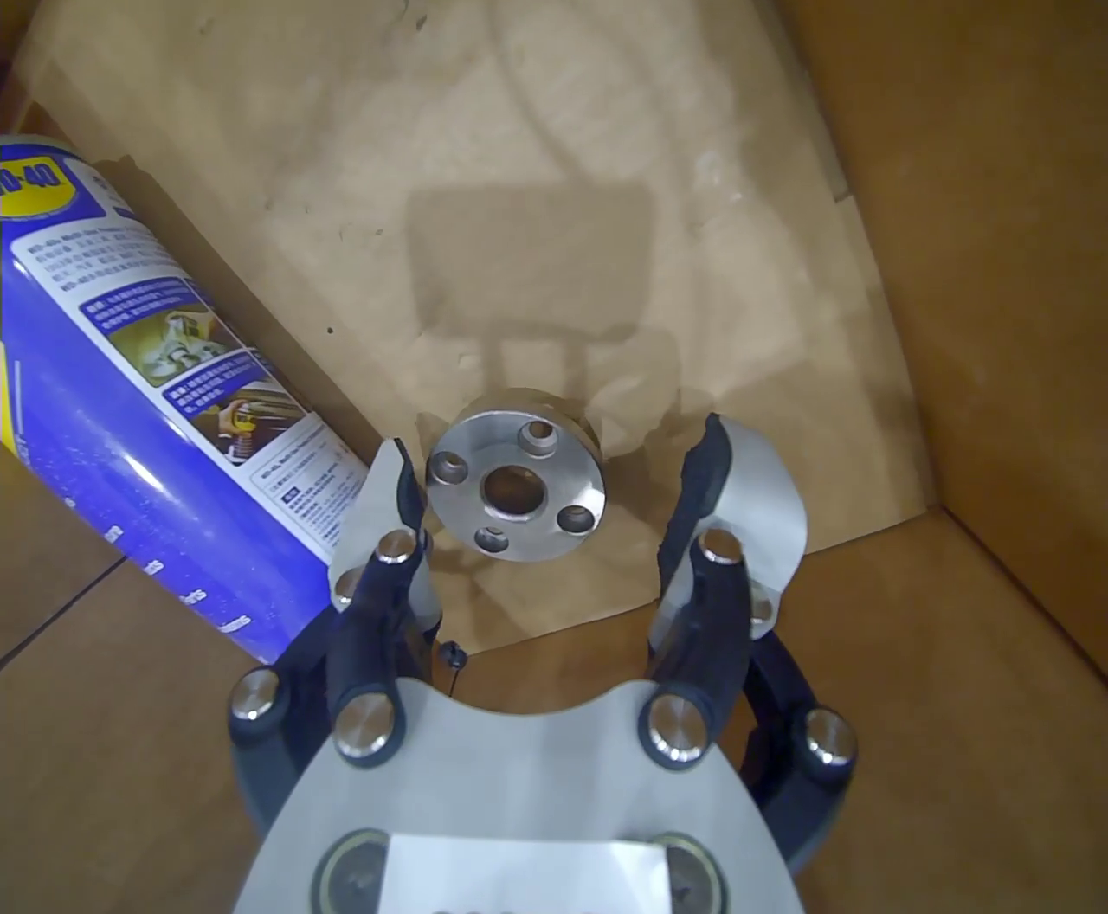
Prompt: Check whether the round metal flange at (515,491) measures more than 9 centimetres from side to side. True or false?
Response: False

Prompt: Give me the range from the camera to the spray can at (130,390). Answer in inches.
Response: 3.6 inches

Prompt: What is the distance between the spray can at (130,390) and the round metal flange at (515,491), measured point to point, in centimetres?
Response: 9.6 centimetres

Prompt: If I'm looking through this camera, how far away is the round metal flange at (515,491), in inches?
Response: 4.6 inches

